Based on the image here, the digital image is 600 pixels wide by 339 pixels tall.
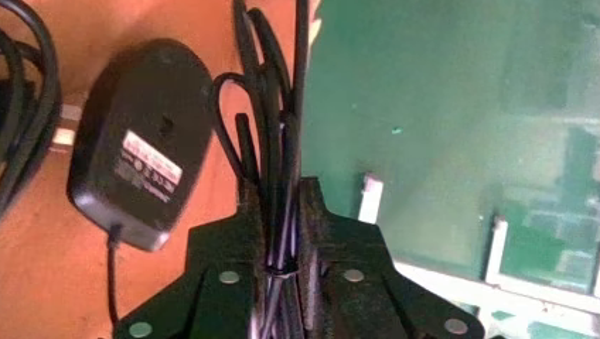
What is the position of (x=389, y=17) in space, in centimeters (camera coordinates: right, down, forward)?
(23.7, -41.1, 171.7)

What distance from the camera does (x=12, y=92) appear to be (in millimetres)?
233

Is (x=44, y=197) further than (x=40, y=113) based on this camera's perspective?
Yes

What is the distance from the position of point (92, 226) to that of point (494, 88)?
6.644 ft

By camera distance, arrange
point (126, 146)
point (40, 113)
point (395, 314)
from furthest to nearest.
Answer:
1. point (126, 146)
2. point (40, 113)
3. point (395, 314)

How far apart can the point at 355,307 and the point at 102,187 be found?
7.66 inches

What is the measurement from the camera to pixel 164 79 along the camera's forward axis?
0.294m

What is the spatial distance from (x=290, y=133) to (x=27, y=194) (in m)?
0.176

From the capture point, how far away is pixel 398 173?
1822 mm

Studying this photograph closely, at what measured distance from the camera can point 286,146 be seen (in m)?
0.150

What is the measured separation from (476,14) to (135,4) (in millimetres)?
1868

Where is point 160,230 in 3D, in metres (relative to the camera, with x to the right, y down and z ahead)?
(-0.069, 0.030, 0.297)

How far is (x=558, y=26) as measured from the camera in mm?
2445

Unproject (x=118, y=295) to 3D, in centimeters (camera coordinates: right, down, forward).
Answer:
(-9.7, 6.7, 31.8)

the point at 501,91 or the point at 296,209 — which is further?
the point at 501,91

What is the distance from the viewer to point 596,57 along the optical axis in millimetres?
2710

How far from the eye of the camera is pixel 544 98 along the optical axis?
7.994ft

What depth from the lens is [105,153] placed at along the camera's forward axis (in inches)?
10.70

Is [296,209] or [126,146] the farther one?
[126,146]

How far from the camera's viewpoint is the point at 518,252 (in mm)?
2462

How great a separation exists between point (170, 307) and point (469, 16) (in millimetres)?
2016

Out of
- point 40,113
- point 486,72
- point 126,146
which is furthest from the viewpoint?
point 486,72

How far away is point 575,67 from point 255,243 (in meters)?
2.746
